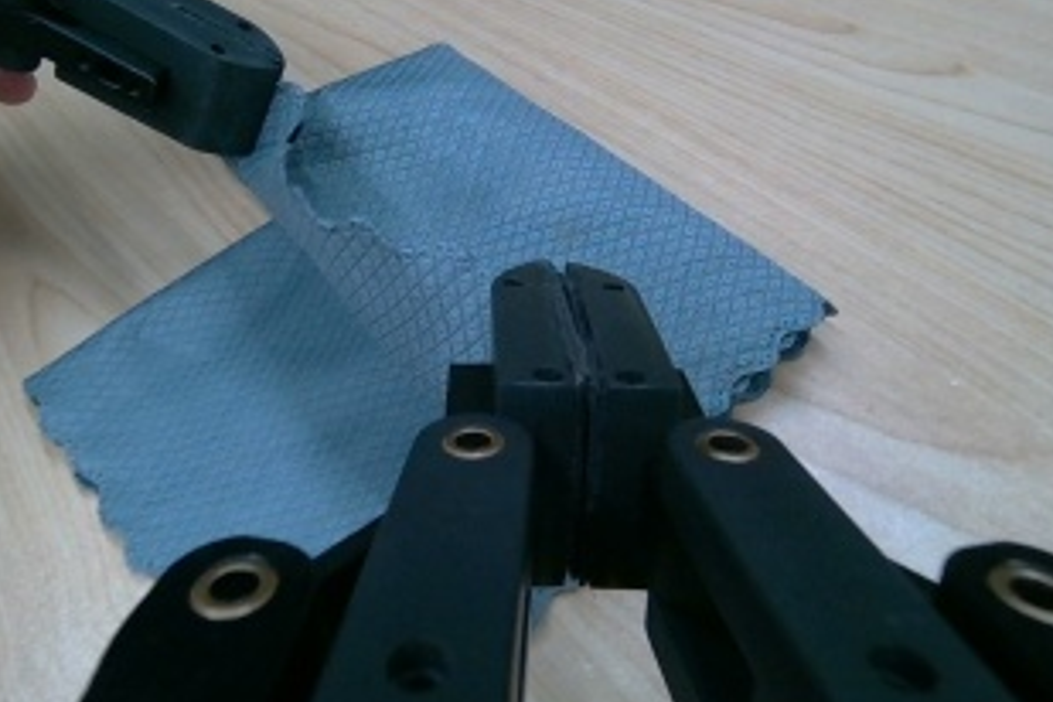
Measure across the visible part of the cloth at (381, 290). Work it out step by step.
Real size ≈ 15.2 cm
Edge pixels: (41, 408), (666, 192)
Size in the image = sqrt((666 - 41)^2 + (408 - 192)^2) = 661 px
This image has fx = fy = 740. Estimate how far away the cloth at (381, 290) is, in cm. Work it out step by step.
Depth = focal length * real size / size in the image = 740 * 15.2 / 661 = 17.0 cm
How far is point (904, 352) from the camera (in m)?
0.154
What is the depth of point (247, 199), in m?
0.211
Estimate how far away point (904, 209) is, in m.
0.178
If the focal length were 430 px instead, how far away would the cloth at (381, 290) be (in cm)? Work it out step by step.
Depth = focal length * real size / size in the image = 430 * 15.2 / 661 = 9.9 cm
